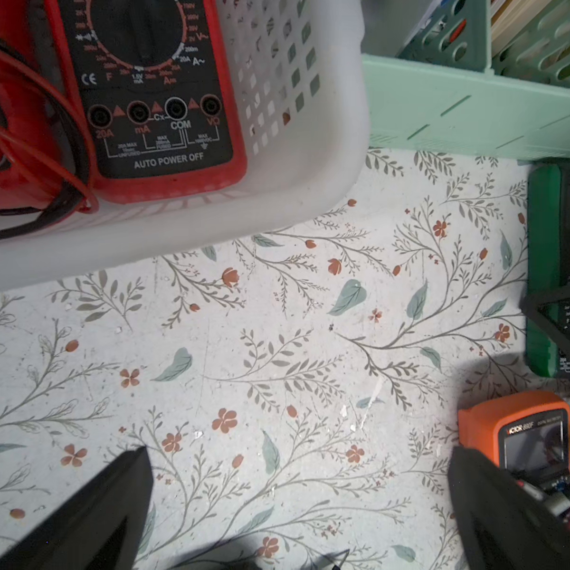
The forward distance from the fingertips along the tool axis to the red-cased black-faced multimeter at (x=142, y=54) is 13.6 cm.
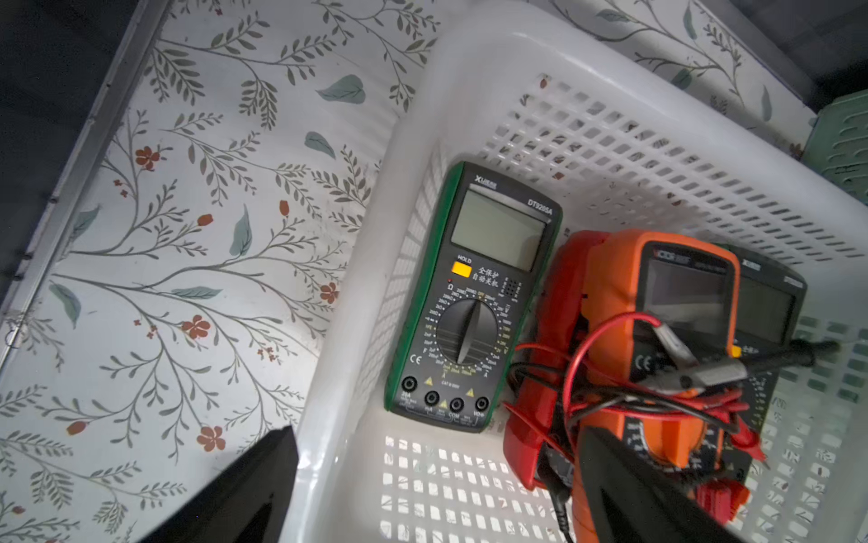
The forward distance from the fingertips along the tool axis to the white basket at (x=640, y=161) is 11.1 cm.
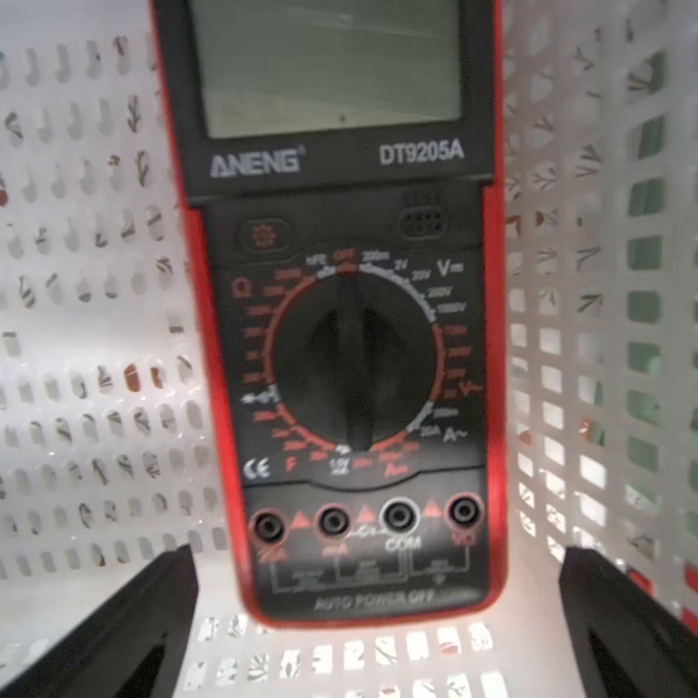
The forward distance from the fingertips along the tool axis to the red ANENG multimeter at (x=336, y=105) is 4.6 cm.
